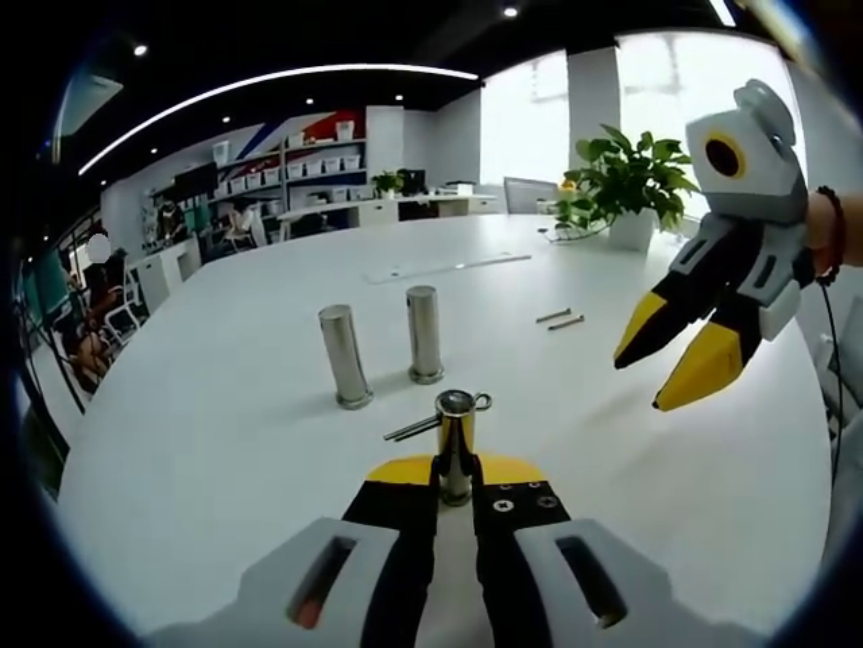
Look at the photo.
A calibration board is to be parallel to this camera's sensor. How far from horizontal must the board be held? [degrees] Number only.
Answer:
62
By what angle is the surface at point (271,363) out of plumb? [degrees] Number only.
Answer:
90
